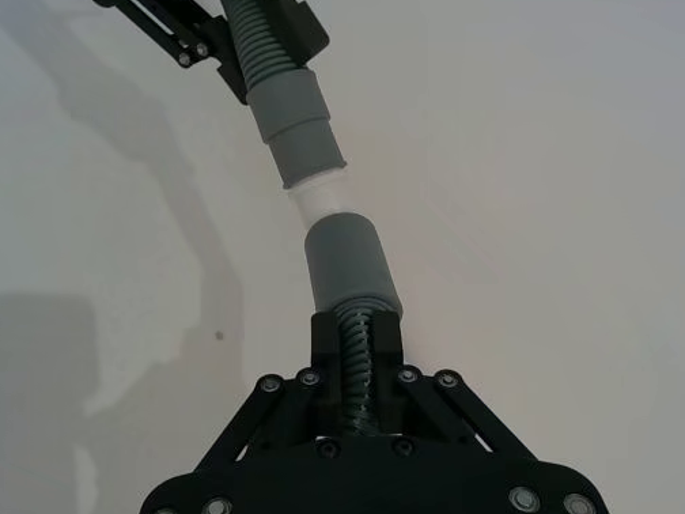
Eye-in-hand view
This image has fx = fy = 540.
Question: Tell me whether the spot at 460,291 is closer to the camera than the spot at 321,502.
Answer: no

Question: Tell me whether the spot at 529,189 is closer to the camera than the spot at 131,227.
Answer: no

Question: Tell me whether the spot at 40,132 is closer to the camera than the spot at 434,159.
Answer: yes

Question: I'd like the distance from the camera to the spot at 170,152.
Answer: 32.8 cm

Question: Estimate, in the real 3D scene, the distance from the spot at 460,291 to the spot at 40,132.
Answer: 30.0 cm

